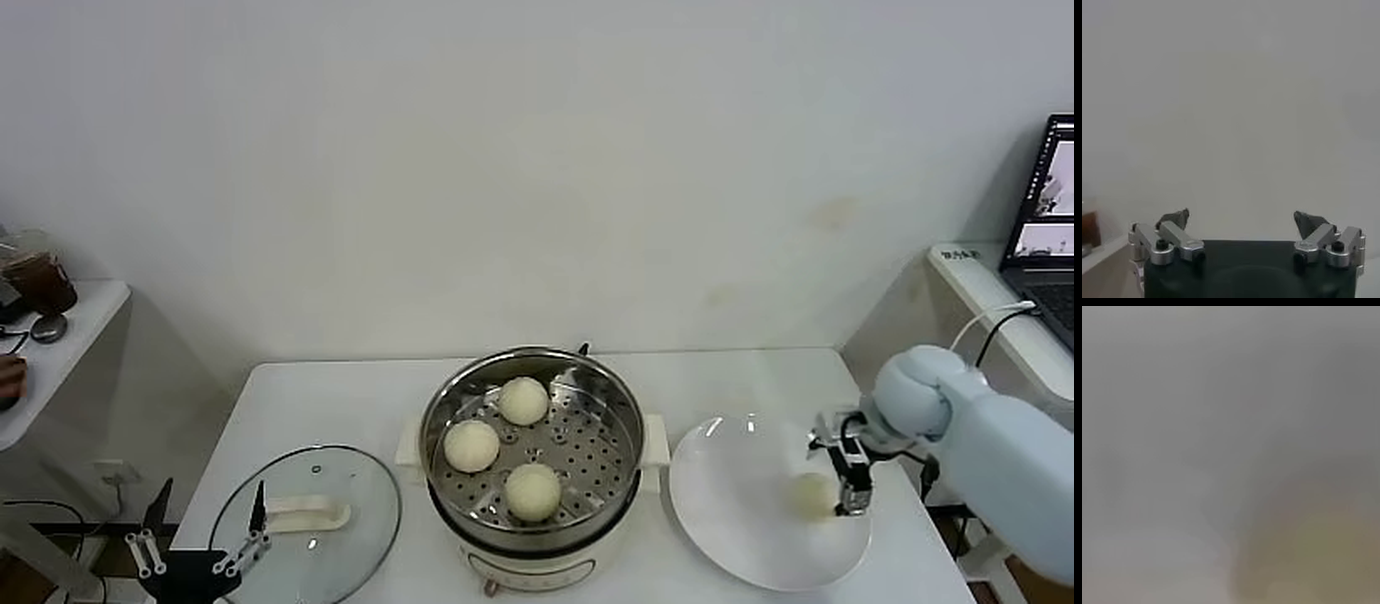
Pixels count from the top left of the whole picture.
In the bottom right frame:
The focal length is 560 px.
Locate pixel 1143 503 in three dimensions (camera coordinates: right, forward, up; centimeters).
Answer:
(-4.0, 26.4, -2.3)

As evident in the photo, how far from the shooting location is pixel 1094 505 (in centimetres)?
26.1

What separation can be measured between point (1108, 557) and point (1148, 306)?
0.12m

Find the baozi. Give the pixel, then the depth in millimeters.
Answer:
(1316, 576), 269 millimeters

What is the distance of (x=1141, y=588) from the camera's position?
266mm

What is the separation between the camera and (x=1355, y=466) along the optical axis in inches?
10.61

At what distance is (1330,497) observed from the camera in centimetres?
26.9

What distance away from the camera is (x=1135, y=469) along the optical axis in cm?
26.2

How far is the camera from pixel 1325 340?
26.7 centimetres

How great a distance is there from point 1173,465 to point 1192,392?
3.4 centimetres

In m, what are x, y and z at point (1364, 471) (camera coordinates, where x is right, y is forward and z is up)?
(0.066, 0.270, -0.008)

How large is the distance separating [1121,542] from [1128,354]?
86 mm

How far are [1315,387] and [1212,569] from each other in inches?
3.95

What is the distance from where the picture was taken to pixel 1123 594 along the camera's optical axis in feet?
0.87

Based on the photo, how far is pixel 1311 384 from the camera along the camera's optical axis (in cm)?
26.8
